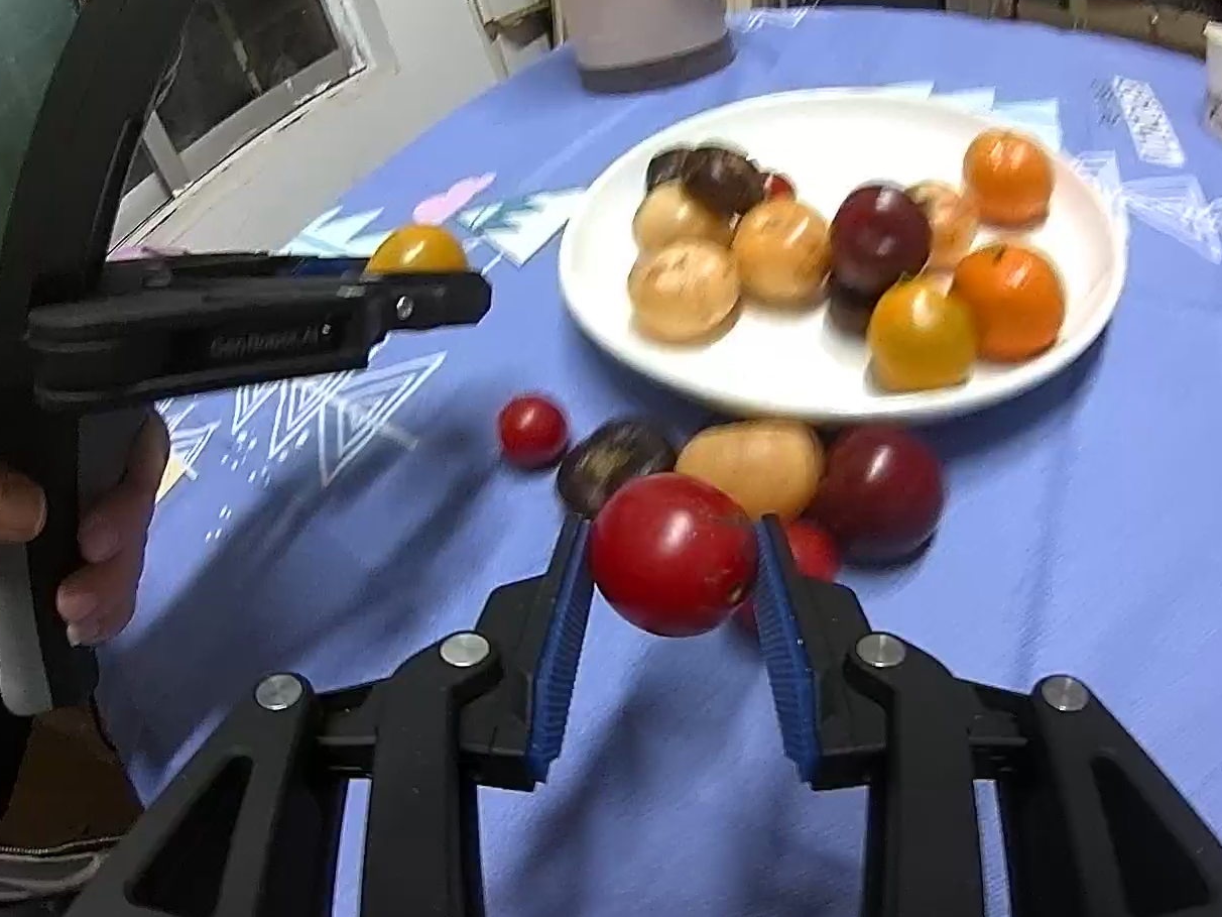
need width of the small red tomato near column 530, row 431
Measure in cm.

2.7 cm

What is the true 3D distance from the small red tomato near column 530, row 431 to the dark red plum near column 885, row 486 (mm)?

128 mm

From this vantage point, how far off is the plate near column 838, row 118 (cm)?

34.6 cm

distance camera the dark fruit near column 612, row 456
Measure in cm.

20.3 cm

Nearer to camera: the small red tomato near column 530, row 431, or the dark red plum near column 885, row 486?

The dark red plum

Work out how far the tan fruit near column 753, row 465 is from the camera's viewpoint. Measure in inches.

6.7 in

